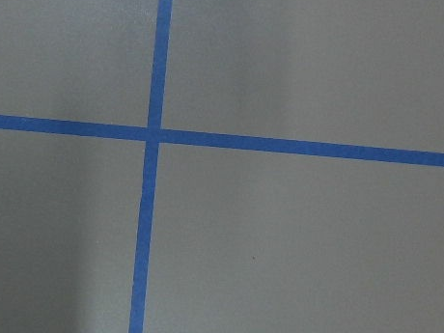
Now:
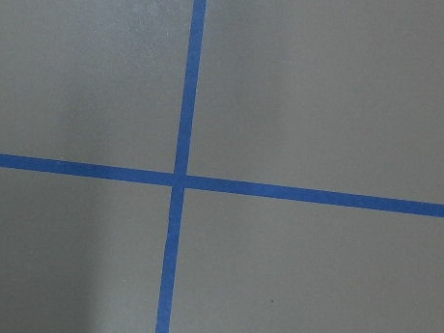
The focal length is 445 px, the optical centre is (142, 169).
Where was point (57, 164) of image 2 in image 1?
[23, 121]
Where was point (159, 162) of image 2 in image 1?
[131, 116]
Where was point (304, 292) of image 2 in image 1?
[287, 248]
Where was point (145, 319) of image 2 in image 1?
[121, 280]
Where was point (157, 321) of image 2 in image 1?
[134, 282]
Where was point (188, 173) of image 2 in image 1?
[163, 126]
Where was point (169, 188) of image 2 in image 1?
[142, 143]
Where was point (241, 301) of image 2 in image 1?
[221, 259]
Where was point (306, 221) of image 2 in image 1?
[288, 174]
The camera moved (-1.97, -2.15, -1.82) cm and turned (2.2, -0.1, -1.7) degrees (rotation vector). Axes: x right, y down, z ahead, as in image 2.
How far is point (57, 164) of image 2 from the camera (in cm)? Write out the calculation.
Match in image 1: (23, 121)
Lens distortion: small
Corrected for the turn = (23, 121) rotated by (-2.2, 0.1, 1.7) degrees = (25, 135)
Disparity in x = 25 − 57 = -32 px
Pixels from centre = 25 − 142 = -117 px
Depth = (focal length × move right − pixels from centre × move ahead) ÷ disparity = (445 × (-1.97) − (-117) × (-1.82)) ÷ (-32) = (-876.65 − 212.94) ÷ (-32) = -1089.59 ÷ (-32) = 34.0 cm
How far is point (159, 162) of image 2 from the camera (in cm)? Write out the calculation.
Match in image 1: (131, 116)
Lens distortion: small
Corrected for the turn = (131, 116) rotated by (-2.2, 0.1, 1.7) degrees = (133, 133)
Disparity in y = 133 − 162 = -29 px
Pixels from centre = 133 − 169 = -36 px
Depth = (focal length × move down − pixels from centre × move ahead) ÷ disparity = (445 × (-2.15) − (-36) × (-1.82)) ÷ (-29) = (-956.75 − 65.52) ÷ (-29) = -1022.27 ÷ (-29) = 35.3 cm
